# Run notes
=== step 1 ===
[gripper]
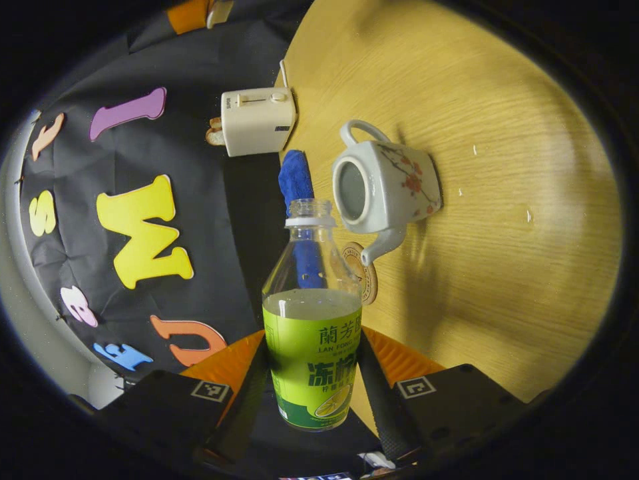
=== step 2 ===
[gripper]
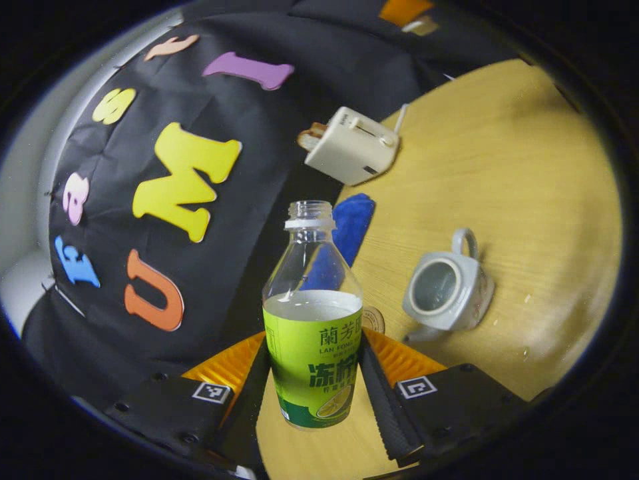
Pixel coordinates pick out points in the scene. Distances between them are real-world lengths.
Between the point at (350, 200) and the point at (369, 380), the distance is 41.4 centimeters.
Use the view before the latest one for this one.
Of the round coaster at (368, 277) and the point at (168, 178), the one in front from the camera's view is the round coaster at (368, 277).
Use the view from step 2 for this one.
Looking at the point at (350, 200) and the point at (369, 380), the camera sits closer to the point at (369, 380).
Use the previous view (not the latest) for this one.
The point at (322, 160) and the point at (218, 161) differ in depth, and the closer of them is the point at (322, 160).
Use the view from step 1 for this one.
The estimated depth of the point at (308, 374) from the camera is 9.0 centimeters.
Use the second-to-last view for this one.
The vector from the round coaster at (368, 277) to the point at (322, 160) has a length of 21.6 centimeters.
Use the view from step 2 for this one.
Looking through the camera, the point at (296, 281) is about 10.5 centimeters away.
